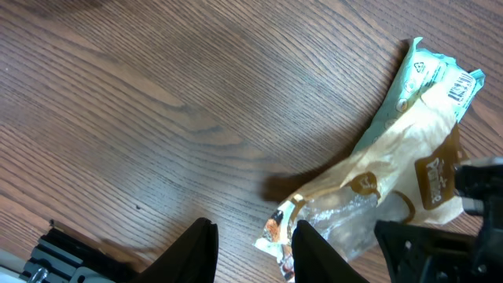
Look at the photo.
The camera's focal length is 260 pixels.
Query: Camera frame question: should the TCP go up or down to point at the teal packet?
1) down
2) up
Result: 2
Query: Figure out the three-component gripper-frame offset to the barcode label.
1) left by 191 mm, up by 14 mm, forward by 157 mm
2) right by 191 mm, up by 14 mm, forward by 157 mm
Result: 2
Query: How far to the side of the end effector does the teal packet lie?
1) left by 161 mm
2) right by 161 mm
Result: 2
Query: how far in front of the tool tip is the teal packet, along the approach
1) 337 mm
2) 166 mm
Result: 2
